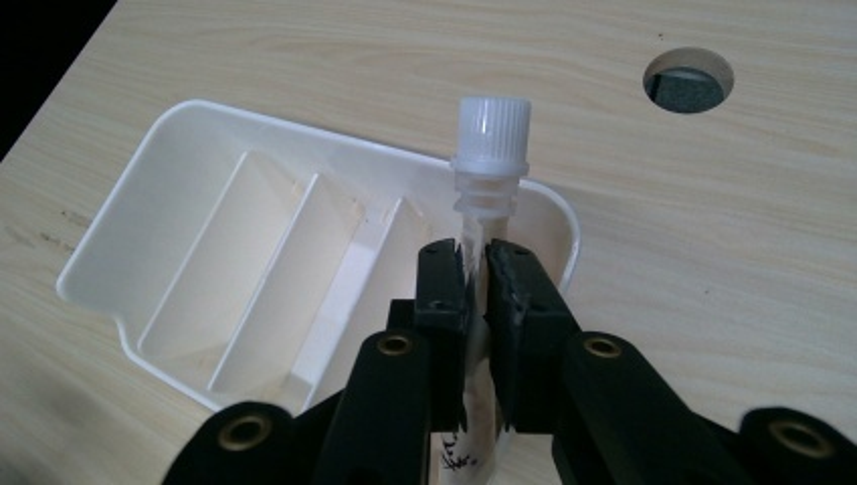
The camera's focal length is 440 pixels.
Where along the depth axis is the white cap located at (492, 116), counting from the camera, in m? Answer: approximately 0.090 meters
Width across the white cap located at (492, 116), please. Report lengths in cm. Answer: approximately 1.4 centimeters
